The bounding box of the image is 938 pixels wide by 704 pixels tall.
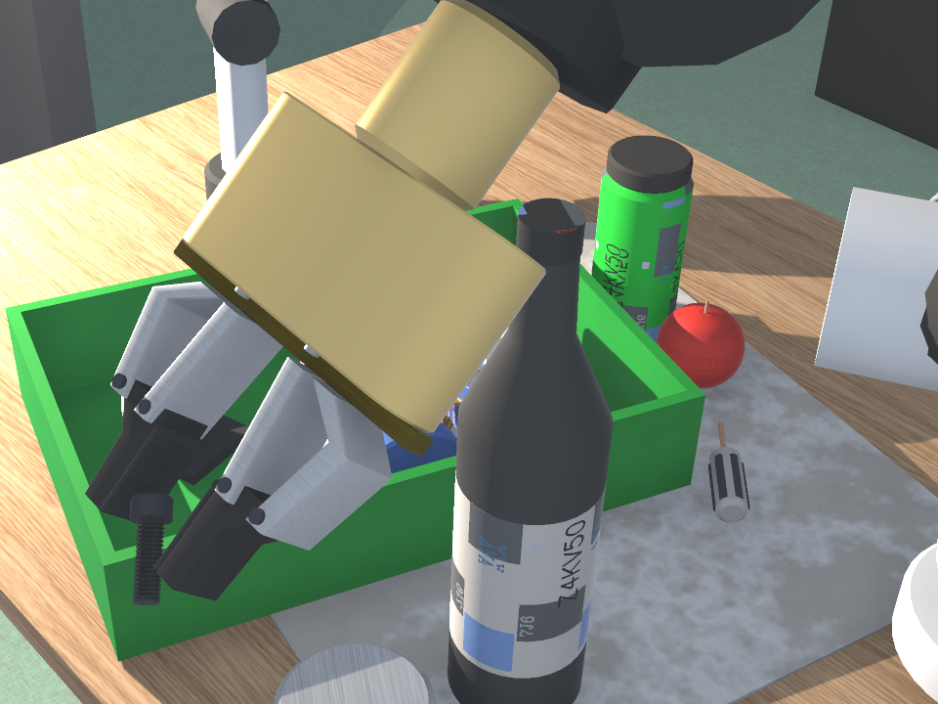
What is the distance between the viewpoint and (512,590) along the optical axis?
73.1cm

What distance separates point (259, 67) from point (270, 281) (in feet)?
2.531

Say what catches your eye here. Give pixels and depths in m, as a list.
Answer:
- jar [643, 226]: 1.003 m
- screwdriver [728, 482]: 0.929 m

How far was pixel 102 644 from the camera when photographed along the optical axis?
833 mm

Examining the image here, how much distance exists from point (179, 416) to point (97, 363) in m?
0.607

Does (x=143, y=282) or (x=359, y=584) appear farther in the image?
(x=143, y=282)

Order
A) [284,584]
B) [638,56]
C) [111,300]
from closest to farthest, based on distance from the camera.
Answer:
1. [638,56]
2. [284,584]
3. [111,300]

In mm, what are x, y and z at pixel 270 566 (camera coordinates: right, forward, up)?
(-113, 831, -122)

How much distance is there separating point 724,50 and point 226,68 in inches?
31.49

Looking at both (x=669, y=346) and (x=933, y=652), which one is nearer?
(x=933, y=652)

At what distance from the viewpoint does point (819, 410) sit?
1.027 m

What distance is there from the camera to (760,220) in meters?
1.238

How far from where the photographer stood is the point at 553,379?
673 millimetres

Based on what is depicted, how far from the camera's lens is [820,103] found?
3.271 meters

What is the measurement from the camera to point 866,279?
768mm

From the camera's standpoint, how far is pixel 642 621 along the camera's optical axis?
859 millimetres

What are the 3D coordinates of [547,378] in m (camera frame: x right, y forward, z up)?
(0.036, 0.673, -0.012)

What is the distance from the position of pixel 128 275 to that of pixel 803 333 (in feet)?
1.714
